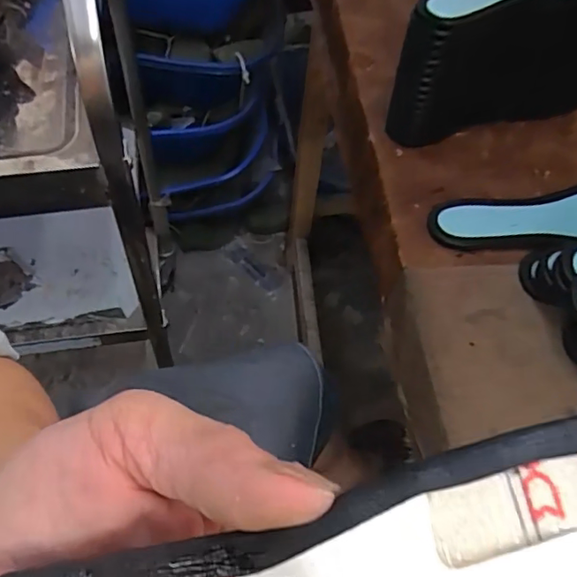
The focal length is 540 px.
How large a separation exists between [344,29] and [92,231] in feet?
1.42

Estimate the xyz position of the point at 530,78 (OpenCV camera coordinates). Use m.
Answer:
(0.227, -0.196, 0.575)

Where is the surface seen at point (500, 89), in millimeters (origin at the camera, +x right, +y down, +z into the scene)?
(201, -188, 577)

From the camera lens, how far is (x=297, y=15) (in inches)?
70.68

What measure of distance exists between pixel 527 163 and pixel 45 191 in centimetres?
46.6

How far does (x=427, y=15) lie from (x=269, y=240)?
946mm

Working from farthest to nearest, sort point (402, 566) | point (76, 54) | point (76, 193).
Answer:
point (76, 193) > point (76, 54) > point (402, 566)

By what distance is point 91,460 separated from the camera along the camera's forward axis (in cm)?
12.5

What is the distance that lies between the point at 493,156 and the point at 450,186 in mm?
60

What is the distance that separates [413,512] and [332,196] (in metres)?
1.15

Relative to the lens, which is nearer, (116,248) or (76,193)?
(76,193)

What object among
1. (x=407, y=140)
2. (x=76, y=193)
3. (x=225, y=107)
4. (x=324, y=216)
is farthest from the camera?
(x=324, y=216)

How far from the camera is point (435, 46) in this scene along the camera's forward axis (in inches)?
19.64

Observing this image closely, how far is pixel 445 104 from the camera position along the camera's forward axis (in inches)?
21.96

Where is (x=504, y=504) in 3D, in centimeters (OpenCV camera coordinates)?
(4.1, 4.2, 10.3)

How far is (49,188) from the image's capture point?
502mm

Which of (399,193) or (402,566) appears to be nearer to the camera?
(402,566)

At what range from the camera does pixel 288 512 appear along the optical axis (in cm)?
10.4

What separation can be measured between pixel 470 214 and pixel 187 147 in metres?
0.70

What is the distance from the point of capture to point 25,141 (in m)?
0.51

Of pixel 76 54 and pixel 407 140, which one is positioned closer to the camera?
pixel 76 54

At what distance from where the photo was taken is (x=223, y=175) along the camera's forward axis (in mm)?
1159

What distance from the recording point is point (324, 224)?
1.28 m
